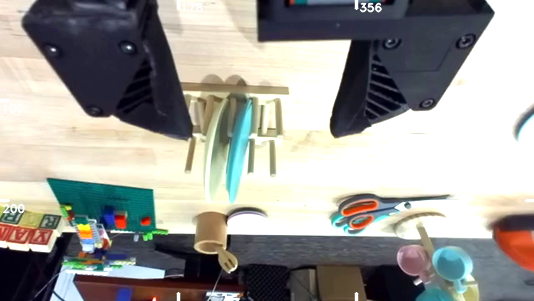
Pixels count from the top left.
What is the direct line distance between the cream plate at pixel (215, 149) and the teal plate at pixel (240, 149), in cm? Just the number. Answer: 2.3
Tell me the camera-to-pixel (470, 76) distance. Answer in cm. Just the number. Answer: 34.3
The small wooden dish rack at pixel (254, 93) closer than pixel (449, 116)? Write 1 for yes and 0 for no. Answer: 1
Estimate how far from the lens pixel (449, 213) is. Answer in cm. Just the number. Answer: 58.5
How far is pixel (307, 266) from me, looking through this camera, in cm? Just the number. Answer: 315.3
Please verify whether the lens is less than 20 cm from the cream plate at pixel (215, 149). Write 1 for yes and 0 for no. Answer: 0
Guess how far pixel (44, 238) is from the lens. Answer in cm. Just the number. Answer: 53.6
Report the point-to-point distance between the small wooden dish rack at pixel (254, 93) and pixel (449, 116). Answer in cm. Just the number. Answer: 25.4
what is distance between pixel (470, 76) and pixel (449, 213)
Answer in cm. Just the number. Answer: 33.7
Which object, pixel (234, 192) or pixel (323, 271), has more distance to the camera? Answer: pixel (323, 271)
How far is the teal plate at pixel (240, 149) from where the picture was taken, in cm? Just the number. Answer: 29.7
